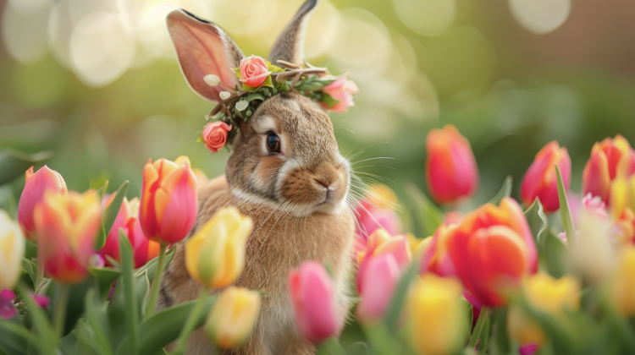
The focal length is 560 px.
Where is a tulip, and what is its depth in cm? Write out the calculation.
Pixel: (492, 250)
Edge pixels: (483, 304), (504, 198)
Size in pixels = √((504 − 483)² + (304 − 198)²) = 108 px
Physical size ≈ 6.8 cm
Depth = focal length × physical size / size in pixels = 560 × 6.8 / 108 = 35.3 cm
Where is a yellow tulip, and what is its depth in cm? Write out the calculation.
Pixel: (218, 248)
Edge pixels: (201, 283), (237, 210)
Size in pixels = √((237 − 201)² + (283 − 210)²) = 81 px
Physical size ≈ 5.0 cm
Depth = focal length × physical size / size in pixels = 560 × 5.0 / 81 = 34.6 cm
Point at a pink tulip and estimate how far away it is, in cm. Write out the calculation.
Pixel: (313, 302)
Edge pixels: (306, 262), (322, 341)
Size in pixels = √((322 − 306)² + (341 − 262)²) = 81 px
Physical size ≈ 4.8 cm
Depth = focal length × physical size / size in pixels = 560 × 4.8 / 81 = 33.2 cm
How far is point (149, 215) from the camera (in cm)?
39.8
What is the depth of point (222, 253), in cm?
34.3
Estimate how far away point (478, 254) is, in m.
0.35
